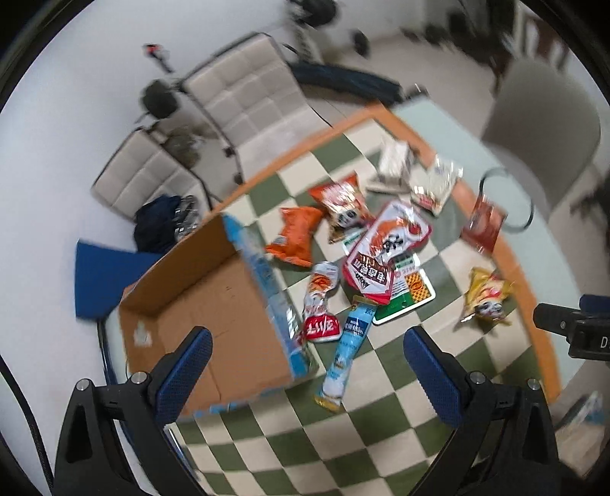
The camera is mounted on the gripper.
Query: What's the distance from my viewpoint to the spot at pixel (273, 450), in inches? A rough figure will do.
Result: 13 in
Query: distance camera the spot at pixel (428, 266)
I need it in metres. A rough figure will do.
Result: 0.34 m
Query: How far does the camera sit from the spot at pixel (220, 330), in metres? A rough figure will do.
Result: 0.42 m
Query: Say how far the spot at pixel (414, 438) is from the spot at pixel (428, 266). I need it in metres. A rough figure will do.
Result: 0.29 m
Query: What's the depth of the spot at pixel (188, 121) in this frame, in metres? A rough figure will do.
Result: 1.76 m
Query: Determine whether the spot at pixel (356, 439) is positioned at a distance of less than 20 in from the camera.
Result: yes
